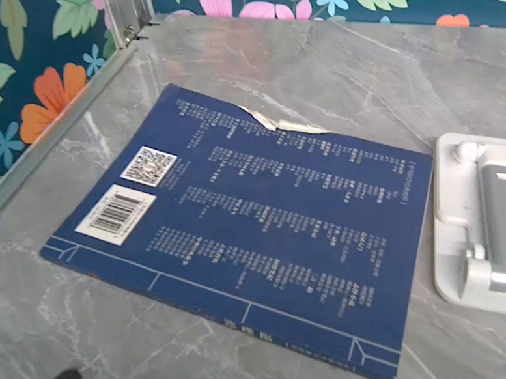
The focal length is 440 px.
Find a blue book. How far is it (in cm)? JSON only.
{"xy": [261, 226], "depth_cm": 23.2}
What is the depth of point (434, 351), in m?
0.19
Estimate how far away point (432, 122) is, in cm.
31.0
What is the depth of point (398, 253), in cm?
21.7
